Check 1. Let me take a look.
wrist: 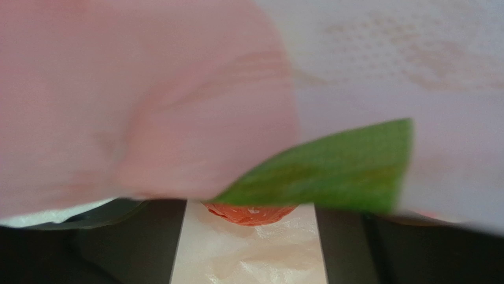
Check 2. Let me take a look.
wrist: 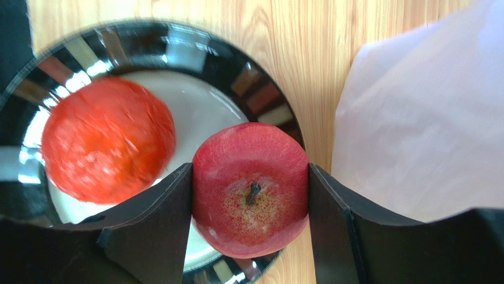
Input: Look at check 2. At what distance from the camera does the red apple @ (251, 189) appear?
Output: ~12.0 cm
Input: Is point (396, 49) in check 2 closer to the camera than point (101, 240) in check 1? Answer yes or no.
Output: no
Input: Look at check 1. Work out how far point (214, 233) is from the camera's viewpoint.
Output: ~19.9 cm
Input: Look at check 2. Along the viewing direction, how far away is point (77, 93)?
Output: ~14.4 cm
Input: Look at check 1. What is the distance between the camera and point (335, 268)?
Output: ~10.5 cm
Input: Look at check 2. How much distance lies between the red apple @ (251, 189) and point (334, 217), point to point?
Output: ~4.2 cm
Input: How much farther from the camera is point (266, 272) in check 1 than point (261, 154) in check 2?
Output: 7.9 cm
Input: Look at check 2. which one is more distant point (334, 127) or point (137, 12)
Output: point (334, 127)
